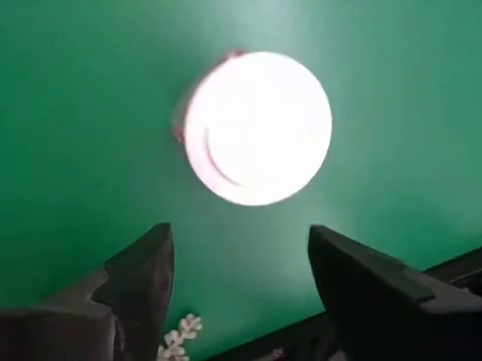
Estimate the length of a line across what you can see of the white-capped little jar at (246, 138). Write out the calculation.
True size ≈ 5.1 cm
Edges: (203, 182), (312, 73)
Size in pixels = √((312 - 203)² + (182 - 73)²) = 154 px
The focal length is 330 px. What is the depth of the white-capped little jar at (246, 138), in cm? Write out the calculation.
Depth = focal length × true size / size in pixels = 330 × 5.1 / 154 = 10.9 cm
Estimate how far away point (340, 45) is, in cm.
19.8
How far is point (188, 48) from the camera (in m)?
0.195
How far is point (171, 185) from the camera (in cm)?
21.9
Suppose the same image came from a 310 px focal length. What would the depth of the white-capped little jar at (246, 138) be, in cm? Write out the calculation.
Depth = focal length × true size / size in pixels = 310 × 5.1 / 154 = 10.3 cm
